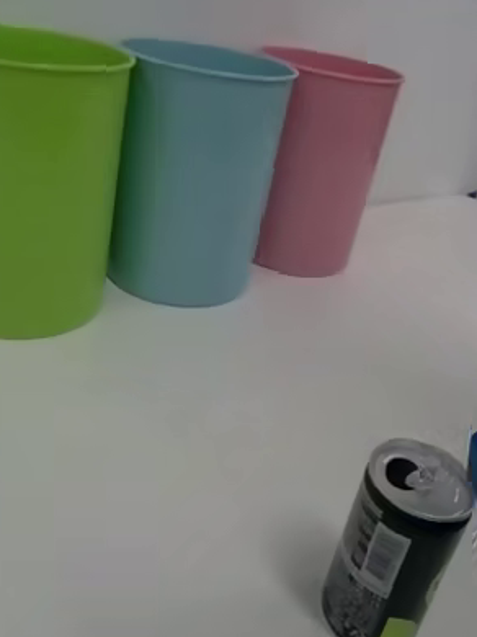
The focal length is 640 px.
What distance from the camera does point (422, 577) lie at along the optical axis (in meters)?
0.309

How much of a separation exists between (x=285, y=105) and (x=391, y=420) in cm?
28.5

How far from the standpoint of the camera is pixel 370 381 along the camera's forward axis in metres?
0.561

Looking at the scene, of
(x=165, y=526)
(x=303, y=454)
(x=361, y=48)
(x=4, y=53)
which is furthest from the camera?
(x=361, y=48)

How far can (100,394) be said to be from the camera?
19.17 inches

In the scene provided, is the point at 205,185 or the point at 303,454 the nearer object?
the point at 303,454

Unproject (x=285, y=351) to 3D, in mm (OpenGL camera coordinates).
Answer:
(42, -29, -581)

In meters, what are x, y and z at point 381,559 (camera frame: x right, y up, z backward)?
(0.067, -0.113, -0.310)

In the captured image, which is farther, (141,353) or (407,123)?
(407,123)

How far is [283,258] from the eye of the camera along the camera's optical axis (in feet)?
2.320

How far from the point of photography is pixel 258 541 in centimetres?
39.1

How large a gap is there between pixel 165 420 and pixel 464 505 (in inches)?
9.17

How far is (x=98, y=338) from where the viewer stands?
54.8cm

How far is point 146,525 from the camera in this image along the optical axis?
0.389m

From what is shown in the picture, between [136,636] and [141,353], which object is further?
[141,353]

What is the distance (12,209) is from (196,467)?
0.230 meters

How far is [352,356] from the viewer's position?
591 millimetres

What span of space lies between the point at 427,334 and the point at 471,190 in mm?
569

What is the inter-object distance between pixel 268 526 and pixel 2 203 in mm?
293

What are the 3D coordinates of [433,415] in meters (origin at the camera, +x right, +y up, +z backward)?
(0.160, -0.079, -0.532)

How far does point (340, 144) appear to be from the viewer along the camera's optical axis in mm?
642

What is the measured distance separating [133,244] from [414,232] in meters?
0.463

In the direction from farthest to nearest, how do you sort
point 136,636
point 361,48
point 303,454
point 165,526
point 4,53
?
point 361,48
point 4,53
point 303,454
point 165,526
point 136,636
